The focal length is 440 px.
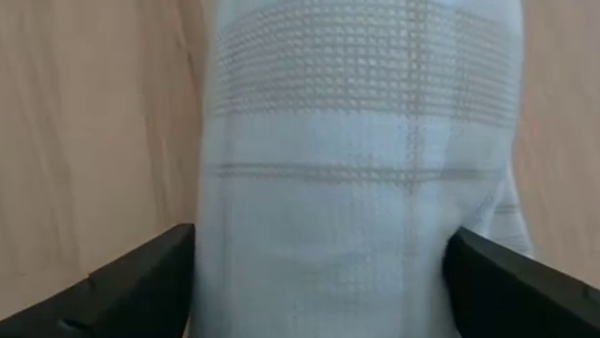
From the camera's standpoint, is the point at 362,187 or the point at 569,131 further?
the point at 569,131

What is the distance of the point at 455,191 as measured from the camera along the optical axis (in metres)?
0.095

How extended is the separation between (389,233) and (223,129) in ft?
0.130

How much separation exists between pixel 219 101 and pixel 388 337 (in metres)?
0.059

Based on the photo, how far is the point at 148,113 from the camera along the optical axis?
0.404 feet

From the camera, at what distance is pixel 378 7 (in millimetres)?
85

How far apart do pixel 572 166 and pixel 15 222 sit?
16.1cm

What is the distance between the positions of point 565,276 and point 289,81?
0.202ft

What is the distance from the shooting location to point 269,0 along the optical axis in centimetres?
8.8

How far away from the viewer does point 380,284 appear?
0.087 m

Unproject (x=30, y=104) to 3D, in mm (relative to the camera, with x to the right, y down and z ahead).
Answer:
(-77, -18, 121)

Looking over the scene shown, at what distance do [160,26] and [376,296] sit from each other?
0.096 metres

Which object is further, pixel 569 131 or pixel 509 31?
pixel 569 131

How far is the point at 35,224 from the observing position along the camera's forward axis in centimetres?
11.6

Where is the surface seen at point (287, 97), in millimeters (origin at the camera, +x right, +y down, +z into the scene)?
(-3, -14, 85)

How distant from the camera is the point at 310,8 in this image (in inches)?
3.34

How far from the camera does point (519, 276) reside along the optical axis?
0.260 ft

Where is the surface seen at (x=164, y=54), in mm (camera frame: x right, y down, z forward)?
(-39, -33, 126)

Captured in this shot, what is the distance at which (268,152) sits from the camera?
86 mm

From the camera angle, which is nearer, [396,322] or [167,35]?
[396,322]
